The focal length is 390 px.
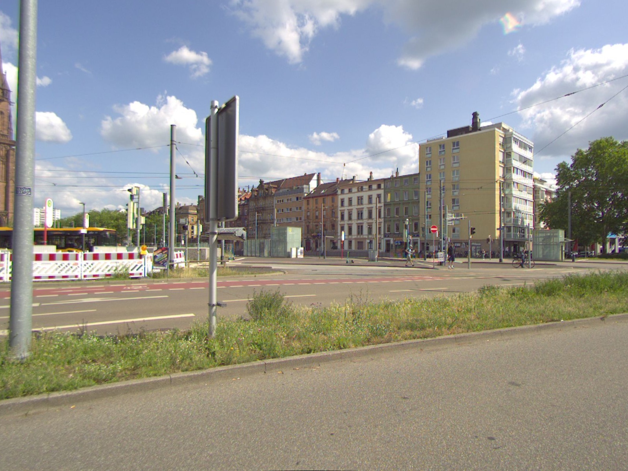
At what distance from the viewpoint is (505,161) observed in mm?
73380

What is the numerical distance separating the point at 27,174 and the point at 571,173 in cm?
8733

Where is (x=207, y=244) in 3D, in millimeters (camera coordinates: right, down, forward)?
(-1497, 119, 5449)

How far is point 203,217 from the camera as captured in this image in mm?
6075

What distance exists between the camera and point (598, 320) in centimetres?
752

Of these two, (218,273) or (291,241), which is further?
(291,241)

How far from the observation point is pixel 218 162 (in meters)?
5.54

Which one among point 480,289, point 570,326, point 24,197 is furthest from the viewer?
point 480,289

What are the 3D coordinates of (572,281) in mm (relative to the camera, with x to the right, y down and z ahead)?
(8443, 1452, 12605)

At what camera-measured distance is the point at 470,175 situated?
241 feet

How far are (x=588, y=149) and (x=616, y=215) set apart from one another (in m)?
12.9

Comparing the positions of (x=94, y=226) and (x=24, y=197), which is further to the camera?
(x=94, y=226)

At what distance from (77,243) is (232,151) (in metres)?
34.0

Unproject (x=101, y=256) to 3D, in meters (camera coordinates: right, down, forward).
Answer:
(-7.93, 0.77, 14.44)

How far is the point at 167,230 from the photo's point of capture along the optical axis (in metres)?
18.8

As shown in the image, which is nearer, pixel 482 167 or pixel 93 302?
pixel 93 302

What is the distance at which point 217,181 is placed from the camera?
5.65m

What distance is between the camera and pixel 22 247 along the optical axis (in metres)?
4.22

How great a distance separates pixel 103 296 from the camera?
1026cm

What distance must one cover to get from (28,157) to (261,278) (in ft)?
38.3

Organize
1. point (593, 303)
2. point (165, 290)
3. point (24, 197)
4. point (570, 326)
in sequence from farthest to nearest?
point (165, 290) > point (593, 303) > point (570, 326) > point (24, 197)

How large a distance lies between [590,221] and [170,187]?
80.9 m

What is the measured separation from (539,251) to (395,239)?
26962 mm
